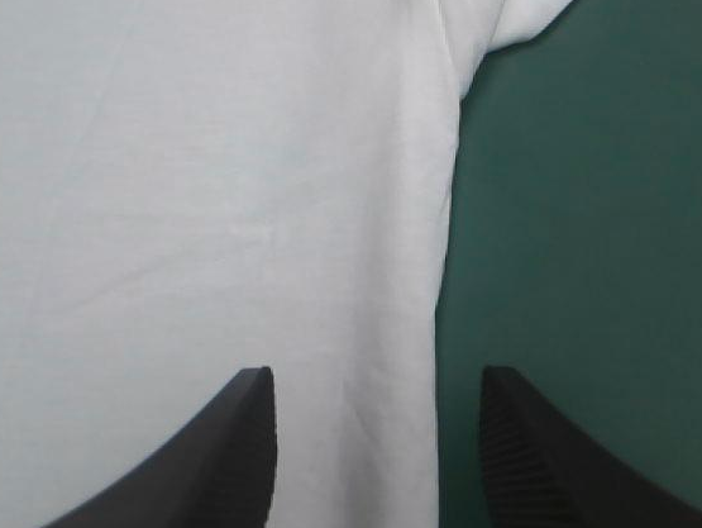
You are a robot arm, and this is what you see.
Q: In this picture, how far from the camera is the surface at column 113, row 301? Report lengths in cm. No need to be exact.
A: Seen from the camera, the surface at column 113, row 301 lies at a depth of 23 cm.
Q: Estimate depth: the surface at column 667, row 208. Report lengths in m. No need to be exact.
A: The surface at column 667, row 208 is at a depth of 0.20 m.
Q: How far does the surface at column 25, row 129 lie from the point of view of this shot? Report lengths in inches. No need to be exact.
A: The range from the camera to the surface at column 25, row 129 is 10 in.
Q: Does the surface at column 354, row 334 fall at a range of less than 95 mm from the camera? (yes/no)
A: no
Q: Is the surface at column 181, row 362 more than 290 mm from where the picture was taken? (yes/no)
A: no
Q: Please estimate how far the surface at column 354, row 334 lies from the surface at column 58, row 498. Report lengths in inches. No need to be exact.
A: Measured in 3D, the distance from the surface at column 354, row 334 to the surface at column 58, row 498 is 4 in.
